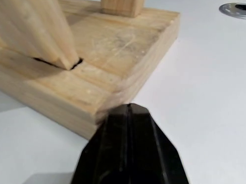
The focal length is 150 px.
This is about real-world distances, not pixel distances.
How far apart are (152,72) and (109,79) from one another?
0.197 ft

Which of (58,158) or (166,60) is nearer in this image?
(58,158)

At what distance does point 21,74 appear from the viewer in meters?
0.106

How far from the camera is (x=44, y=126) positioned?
107 millimetres

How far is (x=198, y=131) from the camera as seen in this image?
10.2 centimetres

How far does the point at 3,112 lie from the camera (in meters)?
0.119

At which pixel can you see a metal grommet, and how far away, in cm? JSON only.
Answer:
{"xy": [244, 10], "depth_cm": 24.1}

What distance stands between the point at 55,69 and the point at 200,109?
11.1cm

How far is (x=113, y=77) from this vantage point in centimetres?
9.5

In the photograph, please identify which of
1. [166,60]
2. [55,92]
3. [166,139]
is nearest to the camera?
[166,139]

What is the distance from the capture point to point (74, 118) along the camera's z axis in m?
0.092

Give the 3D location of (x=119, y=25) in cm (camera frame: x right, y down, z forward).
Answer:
(-0.3, -6.5, 15.2)

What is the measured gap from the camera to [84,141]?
0.321ft

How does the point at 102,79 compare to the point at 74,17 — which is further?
the point at 74,17

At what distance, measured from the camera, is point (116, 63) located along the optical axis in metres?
0.106

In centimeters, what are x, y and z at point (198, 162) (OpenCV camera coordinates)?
(4.6, 4.3, 8.9)

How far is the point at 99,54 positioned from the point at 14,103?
0.082 meters
